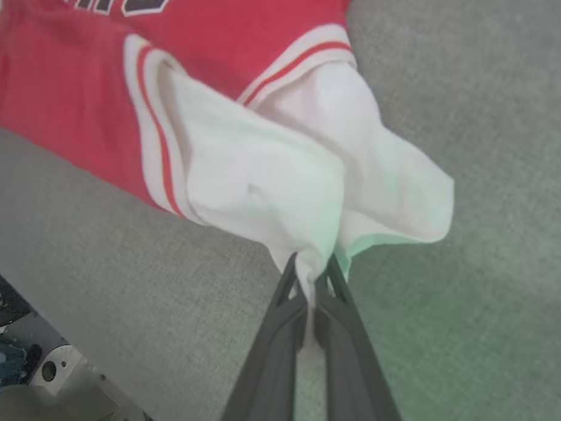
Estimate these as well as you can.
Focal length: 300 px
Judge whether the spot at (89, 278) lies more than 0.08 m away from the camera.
yep

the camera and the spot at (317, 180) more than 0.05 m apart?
yep

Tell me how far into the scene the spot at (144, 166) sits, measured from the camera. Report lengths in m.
~0.133 m

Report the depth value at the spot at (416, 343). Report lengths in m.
~0.118 m

